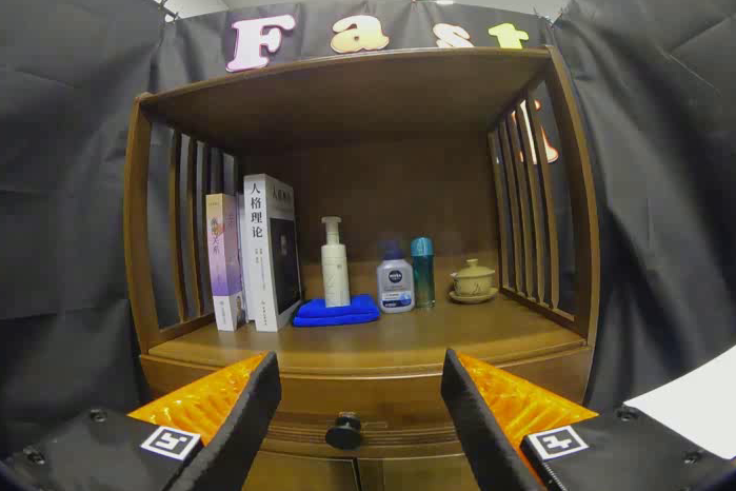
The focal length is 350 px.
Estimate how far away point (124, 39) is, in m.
0.94
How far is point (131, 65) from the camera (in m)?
0.98
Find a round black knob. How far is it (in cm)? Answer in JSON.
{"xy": [343, 436], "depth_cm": 30.2}
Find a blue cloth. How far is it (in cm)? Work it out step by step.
Position in the image: (315, 315)
Endpoints: (295, 316), (376, 306)
Span in pixels = sqrt((376 - 295)^2 + (316 - 306)^2) = 82 px
True span ≈ 12.9 cm
Distance from the camera = focal length * true span / span in pixels = 350 * 12.9 / 82 = 55.1 cm
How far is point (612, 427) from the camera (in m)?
0.06
